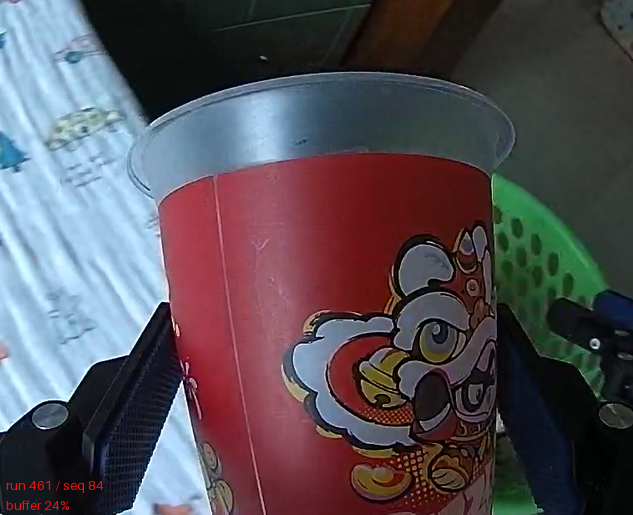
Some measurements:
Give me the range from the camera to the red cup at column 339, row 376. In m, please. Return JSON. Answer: {"result_m": 0.083}
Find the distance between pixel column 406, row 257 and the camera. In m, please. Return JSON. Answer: {"result_m": 0.085}
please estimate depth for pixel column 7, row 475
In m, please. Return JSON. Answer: {"result_m": 0.063}
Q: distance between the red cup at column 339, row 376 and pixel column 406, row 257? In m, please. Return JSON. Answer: {"result_m": 0.022}
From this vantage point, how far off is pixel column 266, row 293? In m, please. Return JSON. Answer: {"result_m": 0.084}
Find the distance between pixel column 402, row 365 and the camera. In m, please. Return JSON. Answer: {"result_m": 0.084}
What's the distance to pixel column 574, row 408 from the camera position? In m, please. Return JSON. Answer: {"result_m": 0.082}
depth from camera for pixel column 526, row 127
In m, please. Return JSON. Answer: {"result_m": 1.942}
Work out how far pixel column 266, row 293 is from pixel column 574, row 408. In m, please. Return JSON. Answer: {"result_m": 0.058}
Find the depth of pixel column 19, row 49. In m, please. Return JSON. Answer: {"result_m": 0.277}
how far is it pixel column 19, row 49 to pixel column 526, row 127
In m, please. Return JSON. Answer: {"result_m": 2.011}
